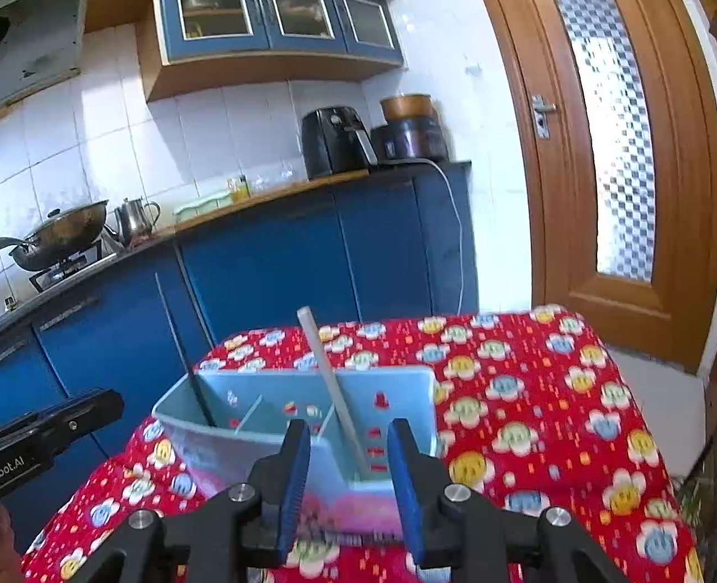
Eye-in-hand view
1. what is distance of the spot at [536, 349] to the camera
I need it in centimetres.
36.2 cm
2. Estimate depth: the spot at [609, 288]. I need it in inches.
44.6 in
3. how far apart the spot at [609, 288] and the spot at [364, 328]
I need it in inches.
47.6 in
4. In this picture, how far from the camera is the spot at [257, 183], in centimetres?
112.1 cm
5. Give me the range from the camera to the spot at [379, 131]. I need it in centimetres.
138.5 cm
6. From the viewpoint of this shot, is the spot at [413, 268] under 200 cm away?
Yes
